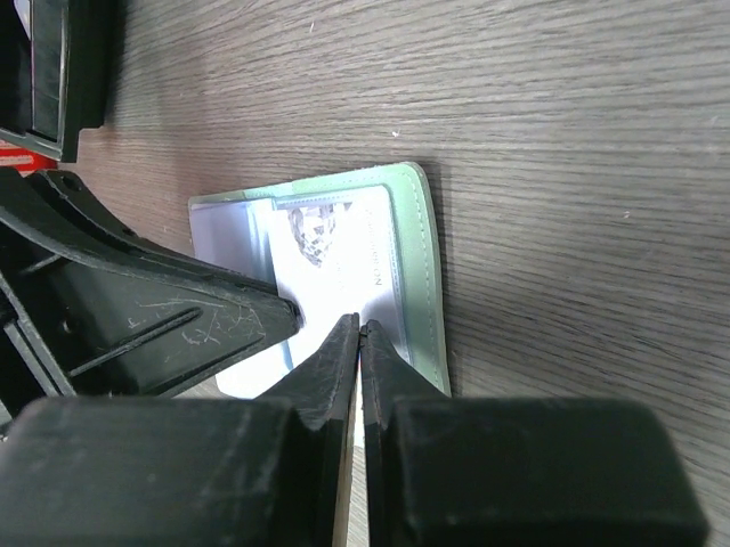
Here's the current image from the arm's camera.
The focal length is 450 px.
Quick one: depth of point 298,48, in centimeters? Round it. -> 16 centimeters.
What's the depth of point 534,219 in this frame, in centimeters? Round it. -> That's 11 centimeters.
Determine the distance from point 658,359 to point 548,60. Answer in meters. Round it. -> My estimate is 0.07 meters.
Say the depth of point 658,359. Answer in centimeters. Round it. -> It's about 10 centimeters away.
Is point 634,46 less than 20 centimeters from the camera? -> yes
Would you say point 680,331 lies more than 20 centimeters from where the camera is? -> no
